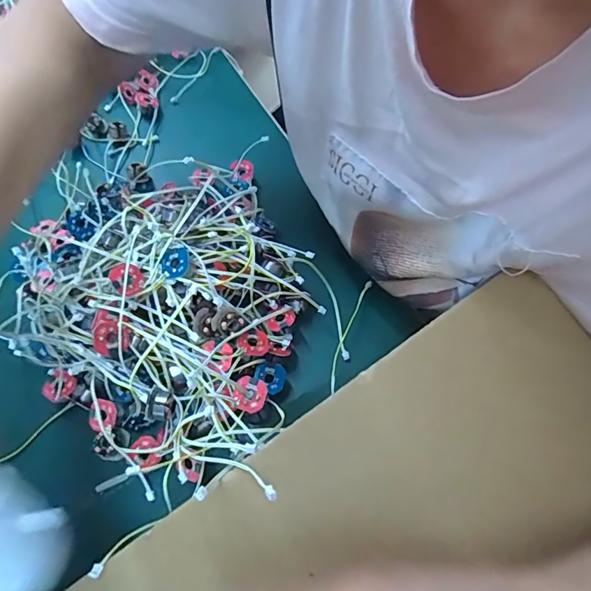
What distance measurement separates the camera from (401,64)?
0.178 meters

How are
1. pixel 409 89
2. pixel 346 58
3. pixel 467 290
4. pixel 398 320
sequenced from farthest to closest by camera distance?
pixel 398 320 → pixel 467 290 → pixel 346 58 → pixel 409 89

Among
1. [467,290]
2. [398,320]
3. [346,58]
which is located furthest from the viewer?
[398,320]

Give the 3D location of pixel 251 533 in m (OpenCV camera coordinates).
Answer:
(-0.020, 0.110, 0.205)

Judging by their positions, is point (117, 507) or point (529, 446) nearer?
point (529, 446)

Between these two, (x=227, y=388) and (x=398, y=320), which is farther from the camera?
(x=398, y=320)

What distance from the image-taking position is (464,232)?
0.221m

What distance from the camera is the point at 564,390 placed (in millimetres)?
228

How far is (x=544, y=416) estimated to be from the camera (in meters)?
0.226

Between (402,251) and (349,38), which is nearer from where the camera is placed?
(349,38)

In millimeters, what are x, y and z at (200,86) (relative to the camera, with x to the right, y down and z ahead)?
(-92, -203, 430)

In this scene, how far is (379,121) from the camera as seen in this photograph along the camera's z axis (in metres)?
0.213

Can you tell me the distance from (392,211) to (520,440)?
0.433 feet

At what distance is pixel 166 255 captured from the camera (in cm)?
26.8

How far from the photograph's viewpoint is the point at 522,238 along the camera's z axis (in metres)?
0.191

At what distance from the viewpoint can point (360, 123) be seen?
223 millimetres

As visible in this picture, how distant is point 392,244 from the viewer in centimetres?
26.1

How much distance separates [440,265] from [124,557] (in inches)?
8.27

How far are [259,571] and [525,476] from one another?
0.427 ft

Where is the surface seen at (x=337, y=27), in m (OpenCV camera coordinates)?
(0.019, -0.121, 0.200)

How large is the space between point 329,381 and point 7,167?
20.8cm

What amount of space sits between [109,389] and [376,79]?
234 millimetres

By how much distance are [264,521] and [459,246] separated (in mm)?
163
